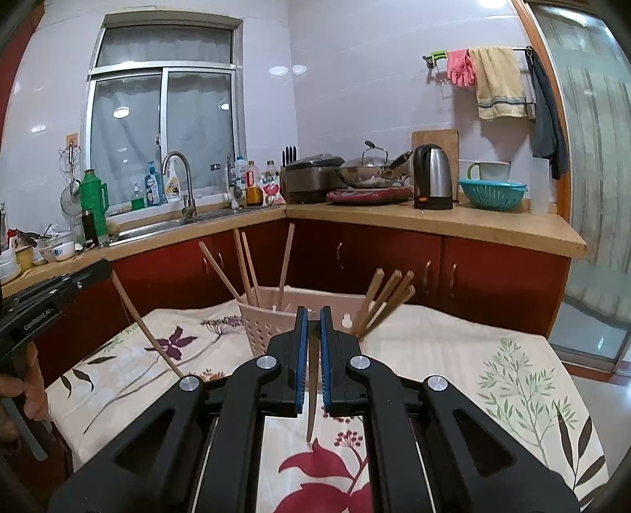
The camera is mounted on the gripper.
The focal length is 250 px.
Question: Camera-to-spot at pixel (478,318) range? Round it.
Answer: 0.58m

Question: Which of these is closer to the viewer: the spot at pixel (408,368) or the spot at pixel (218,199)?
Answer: the spot at pixel (408,368)

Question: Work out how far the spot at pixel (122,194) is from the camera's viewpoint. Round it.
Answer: 1.15m

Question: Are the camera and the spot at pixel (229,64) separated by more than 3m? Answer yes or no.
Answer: no

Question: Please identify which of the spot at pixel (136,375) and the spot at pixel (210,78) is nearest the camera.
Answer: the spot at pixel (136,375)

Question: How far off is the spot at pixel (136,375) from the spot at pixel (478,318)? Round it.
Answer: 0.85m

